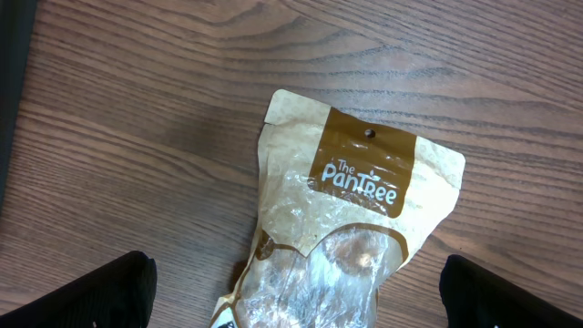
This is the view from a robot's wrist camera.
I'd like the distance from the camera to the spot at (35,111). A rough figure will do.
Around 23 cm.

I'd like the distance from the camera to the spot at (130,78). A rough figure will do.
Around 22 cm.

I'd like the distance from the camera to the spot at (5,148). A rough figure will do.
Around 23 cm.

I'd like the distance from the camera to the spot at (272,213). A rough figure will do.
Around 21 cm.

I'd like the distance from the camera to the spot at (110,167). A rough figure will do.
Around 24 cm.

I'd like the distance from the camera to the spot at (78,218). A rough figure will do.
Around 24 cm.

